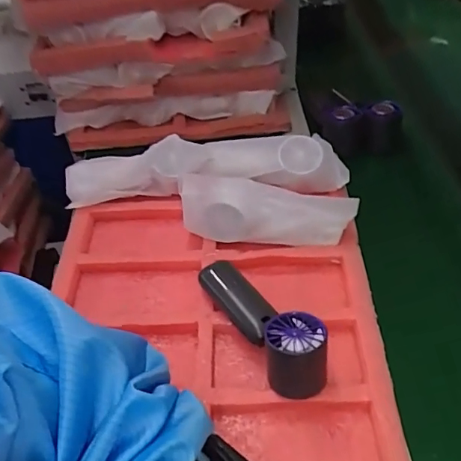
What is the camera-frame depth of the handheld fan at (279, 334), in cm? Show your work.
Edge pixels: (220, 260), (313, 396)
Actual size parallel to the image plane: about 15.7 cm
Apparent size = sqrt((313 - 220)^2 + (396 - 260)^2) = 165 px
Focal length: about 490 px
Distance = focal length * actual size / apparent size = 490 * 15.7 / 165 = 46.6 cm
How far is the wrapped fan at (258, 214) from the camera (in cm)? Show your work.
Edge pixels: (181, 200), (357, 213)
Actual size parallel to the image plane: about 20.1 cm
Apparent size = sqrt((357 - 181)^2 + (213 - 200)^2) = 176 px
Distance = focal length * actual size / apparent size = 490 * 20.1 / 176 = 56.0 cm
